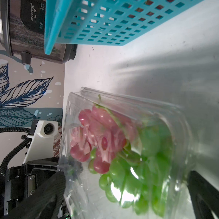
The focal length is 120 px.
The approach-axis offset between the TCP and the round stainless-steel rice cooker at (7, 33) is 27.9 cm.
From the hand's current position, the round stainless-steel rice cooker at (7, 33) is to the left.
